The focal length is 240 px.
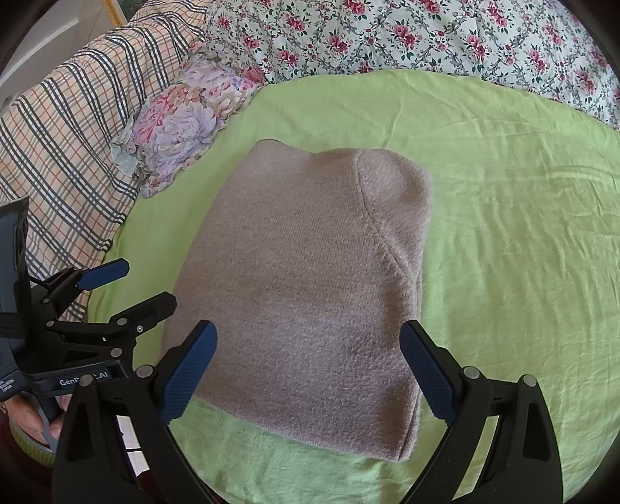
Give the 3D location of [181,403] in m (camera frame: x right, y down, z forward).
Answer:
(-0.045, 0.052, 0.064)

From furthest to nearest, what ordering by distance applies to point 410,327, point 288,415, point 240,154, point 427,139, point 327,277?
point 240,154 → point 427,139 → point 327,277 → point 288,415 → point 410,327

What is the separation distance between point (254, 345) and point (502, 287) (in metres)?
0.21

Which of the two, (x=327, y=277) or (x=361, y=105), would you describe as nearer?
(x=327, y=277)

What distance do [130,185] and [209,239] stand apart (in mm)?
464

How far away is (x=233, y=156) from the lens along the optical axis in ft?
1.38

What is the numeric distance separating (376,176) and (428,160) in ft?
0.36

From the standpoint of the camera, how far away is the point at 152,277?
28.0 cm

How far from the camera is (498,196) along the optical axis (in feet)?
0.70

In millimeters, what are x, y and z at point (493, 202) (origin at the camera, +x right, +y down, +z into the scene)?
(215, -62, 211)

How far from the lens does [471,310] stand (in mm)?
164

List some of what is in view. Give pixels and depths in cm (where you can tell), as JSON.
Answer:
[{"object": "floral pillow", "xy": [182, 124], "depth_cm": 45.9}, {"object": "plaid blanket", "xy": [66, 128]}]

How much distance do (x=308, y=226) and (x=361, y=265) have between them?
5.5cm

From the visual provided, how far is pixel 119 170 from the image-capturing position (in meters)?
0.43

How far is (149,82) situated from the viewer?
40.5 cm

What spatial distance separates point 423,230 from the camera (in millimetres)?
196

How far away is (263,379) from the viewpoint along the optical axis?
0.488ft

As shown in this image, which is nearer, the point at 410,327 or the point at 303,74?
the point at 410,327
